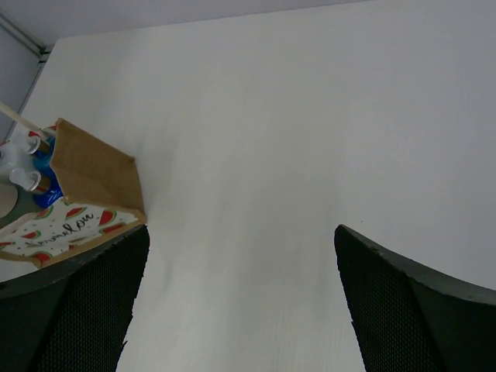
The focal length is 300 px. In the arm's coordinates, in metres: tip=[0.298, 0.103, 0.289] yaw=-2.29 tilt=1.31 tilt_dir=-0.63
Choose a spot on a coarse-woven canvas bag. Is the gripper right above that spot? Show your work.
Coarse-woven canvas bag: pixel (101, 205)
Where the gripper would land: (307, 288)
Offset right in the picture ~ -0.268 m
Offset up in the picture ~ 0.108 m
Picture right, in the arm's axes = (cos(yaw), sin(yaw)) = (cos(-2.29), sin(-2.29)) = (-0.659, -0.752)
Picture up, in the arm's axes = (-sin(yaw), cos(yaw)) = (0.752, -0.659)
Move = offset right * picture right + offset up * picture up = -0.268 * (-0.659, -0.752) + 0.108 * (0.752, -0.659) = (0.258, 0.130) m
Goal = tip + move = (0.298, 0.103) + (0.258, 0.130) = (0.556, 0.233) m
Length of the move = sqrt(0.258**2 + 0.130**2) = 0.289 m
Lined up (within 0.02 m)? 0.289 >= 0.02, so no
